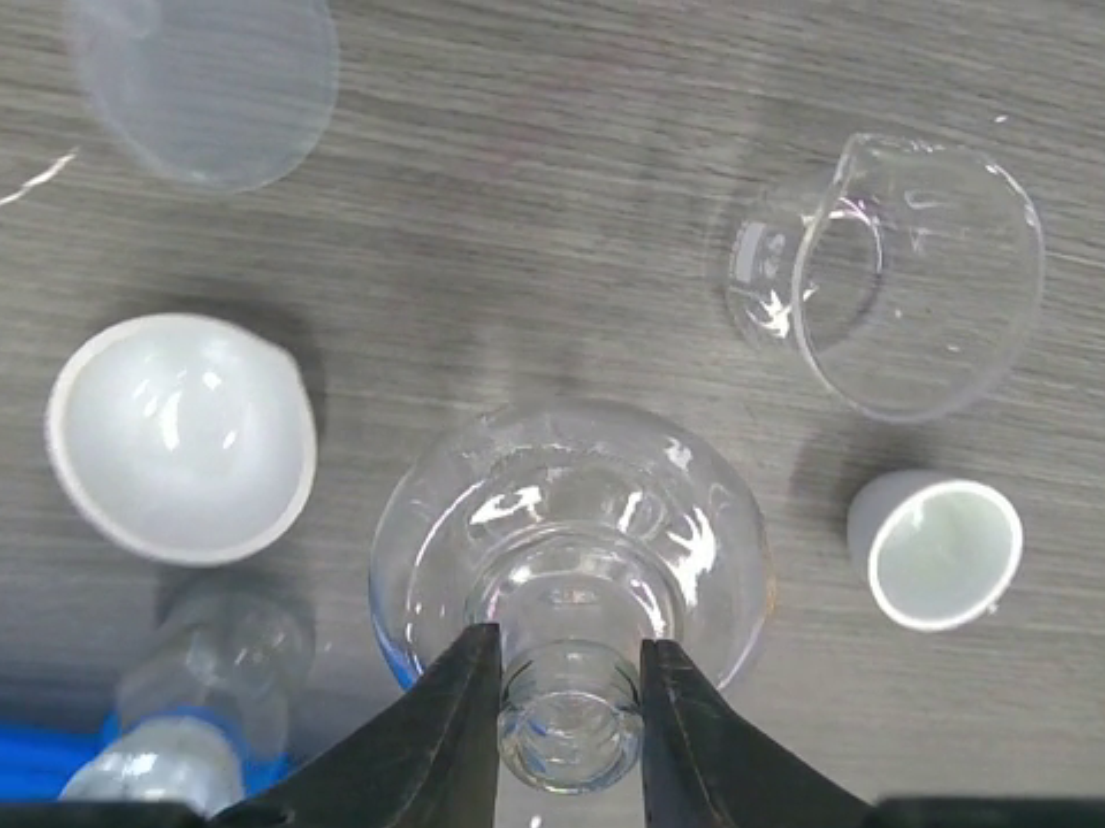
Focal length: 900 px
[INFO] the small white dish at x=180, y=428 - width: 2.6 in
